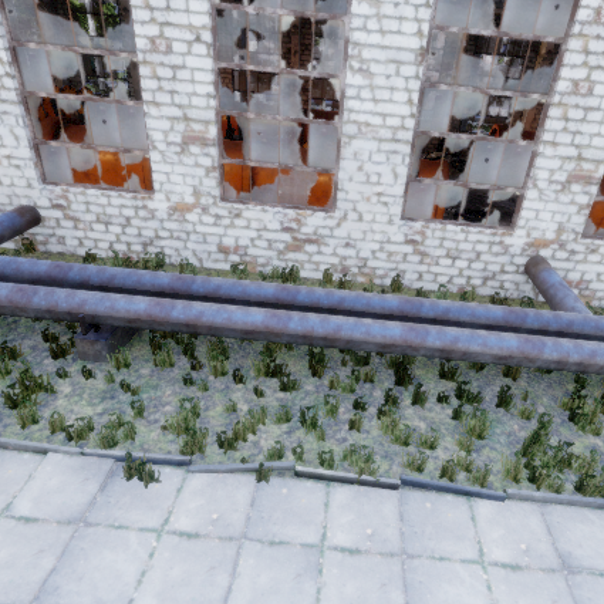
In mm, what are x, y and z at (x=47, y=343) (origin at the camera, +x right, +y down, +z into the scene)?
(-4812, 812, 9249)

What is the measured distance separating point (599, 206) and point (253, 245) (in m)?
10.4

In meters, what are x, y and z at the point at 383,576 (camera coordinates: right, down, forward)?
(0.98, 3.25, 5.21)

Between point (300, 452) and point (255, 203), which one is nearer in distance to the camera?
point (300, 452)

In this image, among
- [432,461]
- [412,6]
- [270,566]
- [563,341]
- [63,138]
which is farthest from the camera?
[63,138]

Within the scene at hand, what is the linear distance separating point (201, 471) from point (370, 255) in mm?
7110

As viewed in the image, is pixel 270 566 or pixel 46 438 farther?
pixel 46 438

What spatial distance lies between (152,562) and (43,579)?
113cm

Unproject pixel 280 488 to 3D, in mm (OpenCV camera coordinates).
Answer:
(-267, 2600, 6308)

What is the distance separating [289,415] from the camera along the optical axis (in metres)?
7.34

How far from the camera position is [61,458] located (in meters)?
6.65

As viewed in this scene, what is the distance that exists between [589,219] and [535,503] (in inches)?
413

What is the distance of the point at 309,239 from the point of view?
463 inches

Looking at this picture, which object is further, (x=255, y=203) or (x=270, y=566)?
(x=255, y=203)

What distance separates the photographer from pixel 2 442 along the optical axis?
22.5ft

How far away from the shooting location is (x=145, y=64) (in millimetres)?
10420

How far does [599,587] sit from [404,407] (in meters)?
3.65

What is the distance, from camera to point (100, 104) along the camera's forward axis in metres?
29.1

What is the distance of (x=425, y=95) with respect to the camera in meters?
52.6

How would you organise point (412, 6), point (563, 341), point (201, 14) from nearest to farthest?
point (563, 341) → point (412, 6) → point (201, 14)

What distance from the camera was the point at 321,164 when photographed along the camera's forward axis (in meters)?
14.0

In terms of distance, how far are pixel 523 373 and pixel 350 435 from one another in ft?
13.5

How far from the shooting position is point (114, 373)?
849 cm
